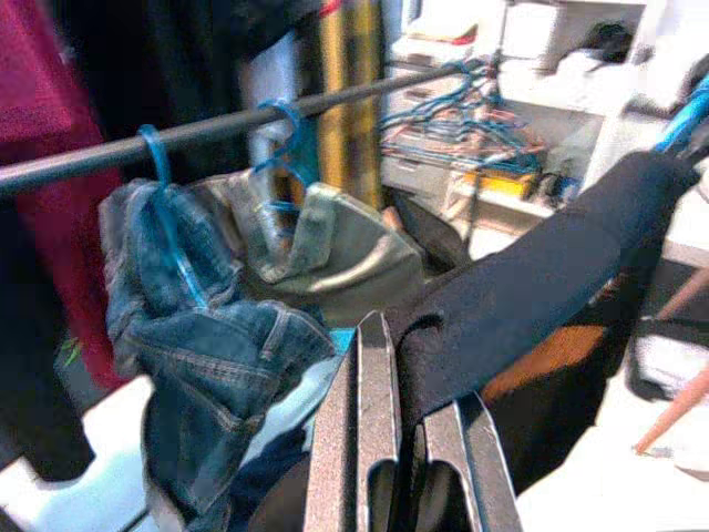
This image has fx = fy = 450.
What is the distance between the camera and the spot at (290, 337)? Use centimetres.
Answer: 39.4 cm
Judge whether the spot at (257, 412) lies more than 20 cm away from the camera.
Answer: Yes
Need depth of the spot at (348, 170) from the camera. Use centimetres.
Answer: 79.3 cm
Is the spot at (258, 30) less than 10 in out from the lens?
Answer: No
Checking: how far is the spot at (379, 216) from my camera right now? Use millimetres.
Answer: 504 mm
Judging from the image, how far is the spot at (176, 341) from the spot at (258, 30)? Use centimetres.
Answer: 35.4 cm
